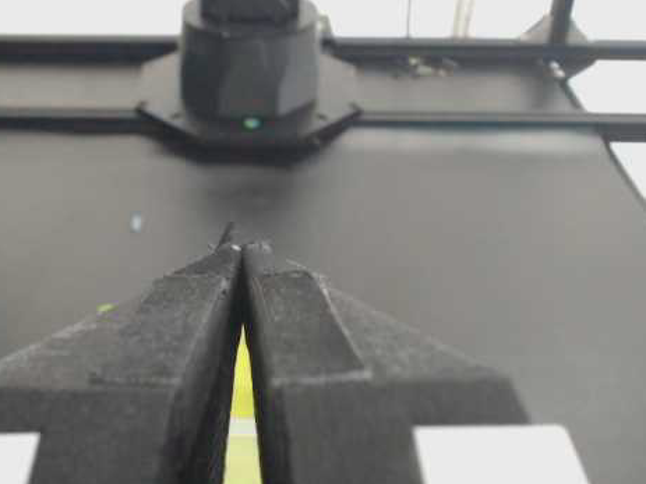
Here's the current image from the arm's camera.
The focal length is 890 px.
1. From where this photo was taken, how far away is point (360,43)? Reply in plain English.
The z-distance from the camera to point (360,43) is 92.1 centimetres.
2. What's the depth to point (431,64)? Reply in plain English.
The z-distance from the camera to point (431,64) is 92.8 centimetres.
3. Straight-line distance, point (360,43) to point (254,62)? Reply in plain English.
Measured point to point, point (360,43) and point (254,62) are 25.8 centimetres apart.
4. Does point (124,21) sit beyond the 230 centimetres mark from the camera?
Nope.
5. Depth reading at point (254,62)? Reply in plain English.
In this image, the depth of point (254,62) is roughly 68.9 centimetres.
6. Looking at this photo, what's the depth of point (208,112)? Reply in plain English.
Along the camera's viewing axis, point (208,112) is 72.5 centimetres out.
